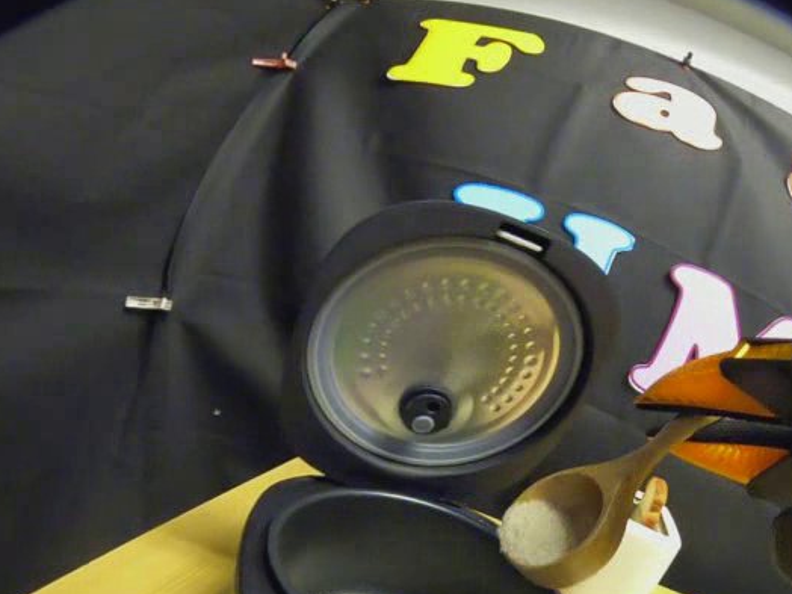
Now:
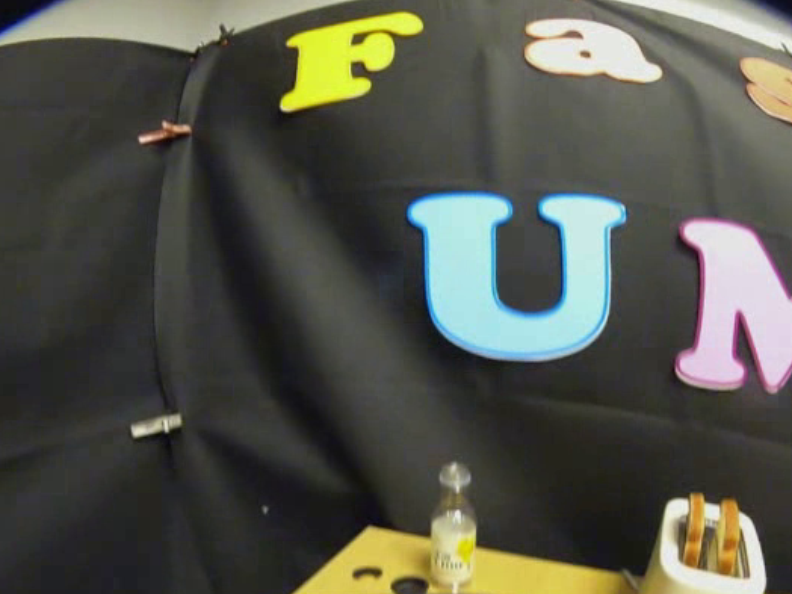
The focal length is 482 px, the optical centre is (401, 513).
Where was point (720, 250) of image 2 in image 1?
[697, 293]
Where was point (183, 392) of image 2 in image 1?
[184, 282]
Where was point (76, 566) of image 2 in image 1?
[22, 418]
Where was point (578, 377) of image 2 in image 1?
hidden
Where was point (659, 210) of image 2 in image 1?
[661, 250]
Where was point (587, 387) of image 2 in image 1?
hidden
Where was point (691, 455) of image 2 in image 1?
[622, 452]
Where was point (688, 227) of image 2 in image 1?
[678, 269]
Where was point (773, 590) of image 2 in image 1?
[667, 579]
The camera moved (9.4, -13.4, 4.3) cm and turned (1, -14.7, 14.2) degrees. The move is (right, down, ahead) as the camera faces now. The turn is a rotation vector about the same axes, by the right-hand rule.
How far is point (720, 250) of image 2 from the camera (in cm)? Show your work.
Same point in image 1: (697, 293)
Lens distortion: too large to triangulate
Depth by eye ≈ 49.5 cm
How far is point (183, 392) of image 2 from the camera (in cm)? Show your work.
Same point in image 1: (184, 282)
Lens distortion: too large to triangulate
Depth by eye ≈ 84.2 cm
